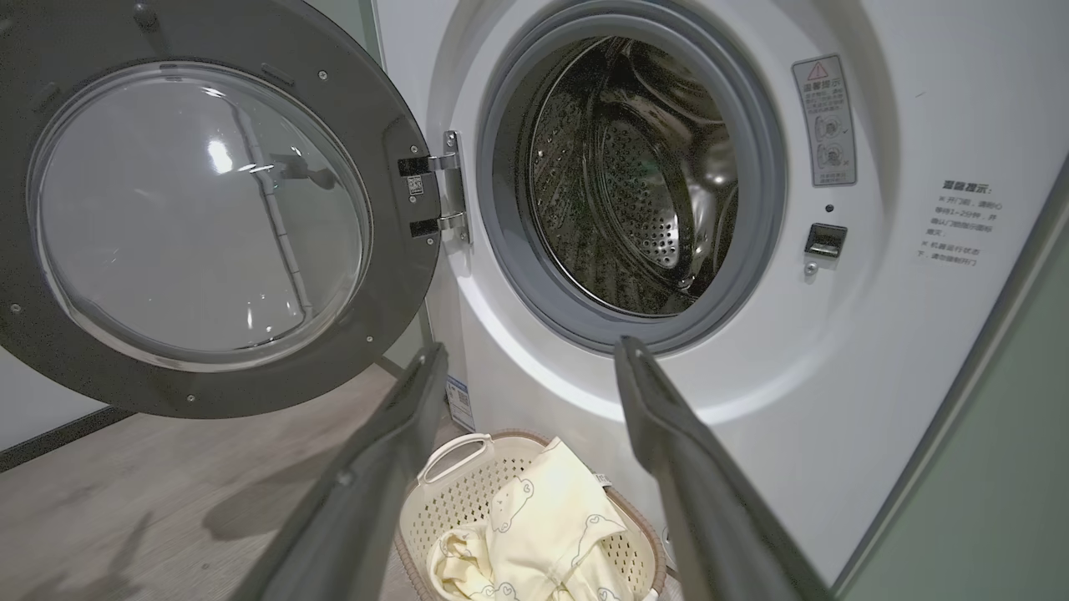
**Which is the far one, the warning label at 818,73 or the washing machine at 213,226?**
the washing machine

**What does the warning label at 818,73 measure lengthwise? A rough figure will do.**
about 3 in

